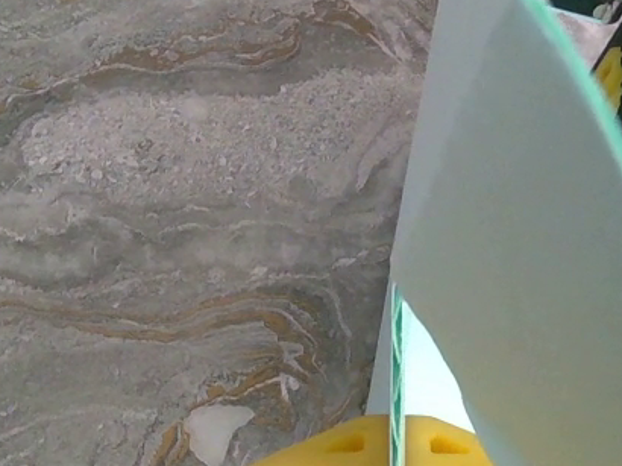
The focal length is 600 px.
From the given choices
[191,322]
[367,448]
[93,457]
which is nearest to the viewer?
[367,448]

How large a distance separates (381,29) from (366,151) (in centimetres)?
7.5

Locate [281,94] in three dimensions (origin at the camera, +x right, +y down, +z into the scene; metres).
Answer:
(-0.012, -0.060, 0.263)

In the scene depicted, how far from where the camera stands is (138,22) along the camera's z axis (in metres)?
0.265

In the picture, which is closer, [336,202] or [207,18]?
[336,202]

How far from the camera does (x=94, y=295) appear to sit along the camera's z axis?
209 millimetres

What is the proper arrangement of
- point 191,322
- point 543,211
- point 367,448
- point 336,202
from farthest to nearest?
1. point 336,202
2. point 191,322
3. point 367,448
4. point 543,211

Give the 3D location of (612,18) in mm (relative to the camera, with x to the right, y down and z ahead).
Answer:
(92, -65, 171)

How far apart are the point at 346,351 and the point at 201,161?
3.67 inches

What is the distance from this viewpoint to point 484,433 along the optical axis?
63mm

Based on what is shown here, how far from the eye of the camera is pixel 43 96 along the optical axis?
240 mm

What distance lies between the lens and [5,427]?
0.187m

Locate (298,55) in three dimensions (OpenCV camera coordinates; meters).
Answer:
(-0.006, -0.082, 0.276)

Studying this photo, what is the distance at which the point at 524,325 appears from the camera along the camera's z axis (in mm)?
50

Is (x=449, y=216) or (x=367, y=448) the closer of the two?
(x=449, y=216)

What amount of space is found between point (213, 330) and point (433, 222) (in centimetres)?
16.2

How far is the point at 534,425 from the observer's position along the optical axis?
0.172ft

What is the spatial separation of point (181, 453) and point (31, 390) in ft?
0.161

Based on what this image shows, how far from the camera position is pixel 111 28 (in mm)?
261

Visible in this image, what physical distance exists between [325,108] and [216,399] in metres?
0.133

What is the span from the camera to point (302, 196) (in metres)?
0.242

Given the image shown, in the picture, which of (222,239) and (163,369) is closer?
(163,369)
